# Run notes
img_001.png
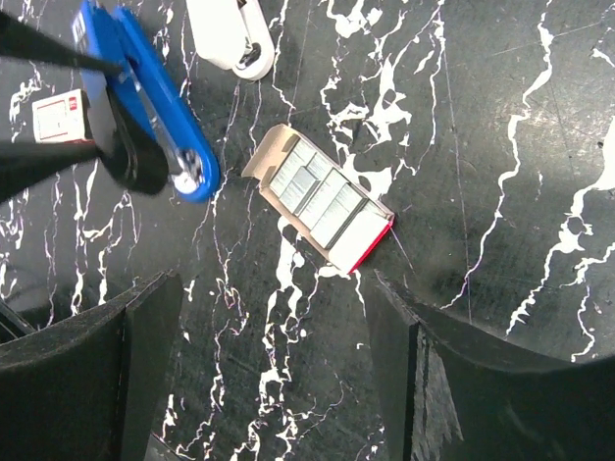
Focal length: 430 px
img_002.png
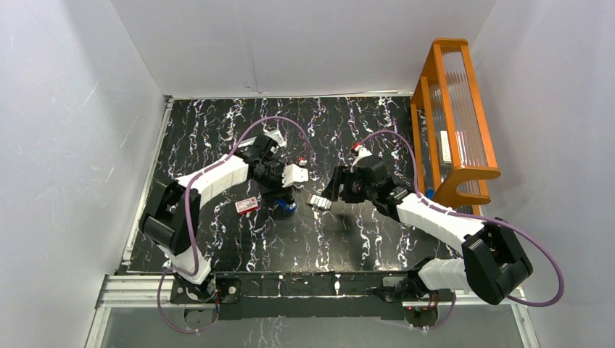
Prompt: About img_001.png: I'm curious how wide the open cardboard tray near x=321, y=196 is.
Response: 0.040 metres

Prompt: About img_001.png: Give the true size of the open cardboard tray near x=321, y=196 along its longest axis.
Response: 0.083 metres

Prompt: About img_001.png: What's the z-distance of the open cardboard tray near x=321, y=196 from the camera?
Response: 0.224 metres

